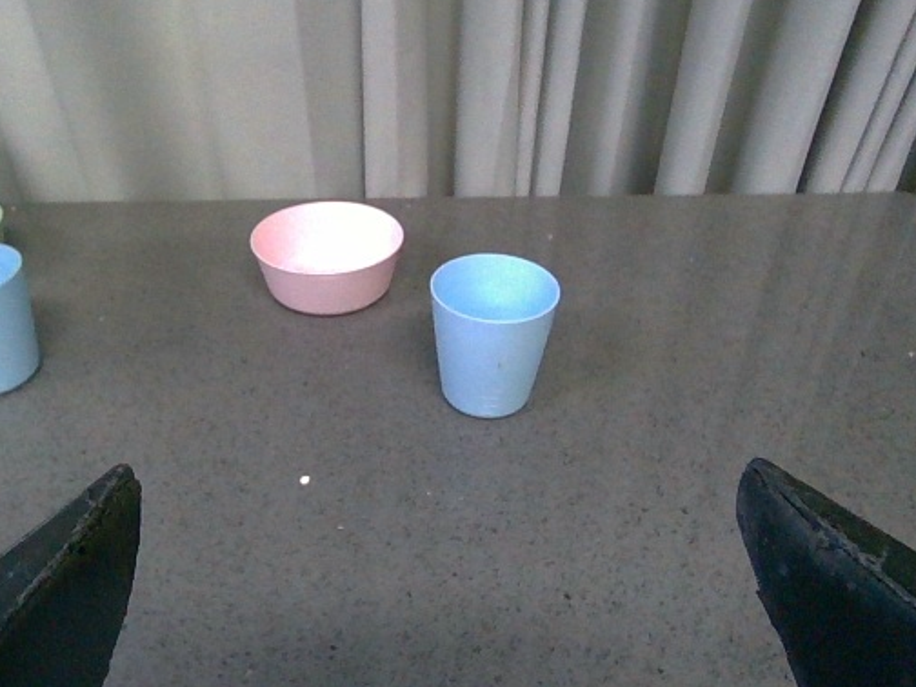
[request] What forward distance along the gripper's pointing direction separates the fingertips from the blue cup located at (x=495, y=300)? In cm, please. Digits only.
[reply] 34.3
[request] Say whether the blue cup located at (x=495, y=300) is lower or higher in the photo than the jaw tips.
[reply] higher
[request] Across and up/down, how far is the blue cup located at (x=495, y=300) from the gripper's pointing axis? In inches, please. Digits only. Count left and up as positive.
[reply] -2.7, -6.2
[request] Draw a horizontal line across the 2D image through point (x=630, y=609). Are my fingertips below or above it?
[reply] above
